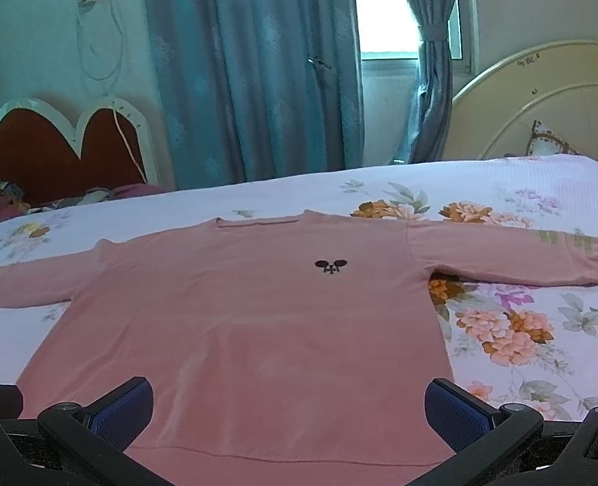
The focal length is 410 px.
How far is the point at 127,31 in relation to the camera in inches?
63.91

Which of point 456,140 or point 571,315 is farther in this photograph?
point 456,140

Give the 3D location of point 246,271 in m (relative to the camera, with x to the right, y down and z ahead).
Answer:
(-0.078, 0.042, 0.607)

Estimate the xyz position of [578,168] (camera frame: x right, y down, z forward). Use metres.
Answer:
(0.733, -0.214, 0.895)

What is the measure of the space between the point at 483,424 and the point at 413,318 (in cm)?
39.2

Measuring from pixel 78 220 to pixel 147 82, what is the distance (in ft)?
3.56

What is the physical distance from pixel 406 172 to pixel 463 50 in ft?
3.75

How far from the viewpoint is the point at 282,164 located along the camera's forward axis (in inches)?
70.78

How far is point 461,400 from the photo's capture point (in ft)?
0.34

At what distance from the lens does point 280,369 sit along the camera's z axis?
0.42 metres

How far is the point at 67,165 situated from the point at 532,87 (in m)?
2.26

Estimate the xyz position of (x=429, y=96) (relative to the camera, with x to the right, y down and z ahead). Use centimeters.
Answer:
(54.5, -62.3, 160.1)

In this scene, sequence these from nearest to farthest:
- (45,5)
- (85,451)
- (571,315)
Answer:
(85,451) < (571,315) < (45,5)

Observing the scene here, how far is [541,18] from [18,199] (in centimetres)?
273.5

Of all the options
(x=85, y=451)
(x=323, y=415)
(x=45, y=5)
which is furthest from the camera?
(x=45, y=5)

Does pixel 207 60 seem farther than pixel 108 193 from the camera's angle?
No

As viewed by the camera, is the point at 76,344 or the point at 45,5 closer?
the point at 76,344

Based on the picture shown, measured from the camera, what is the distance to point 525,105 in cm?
161.5

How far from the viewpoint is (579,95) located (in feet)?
5.07

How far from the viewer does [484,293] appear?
1.646 feet

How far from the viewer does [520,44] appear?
61.09 inches

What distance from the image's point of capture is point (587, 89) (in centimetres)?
152.7

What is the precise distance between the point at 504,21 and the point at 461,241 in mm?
1516
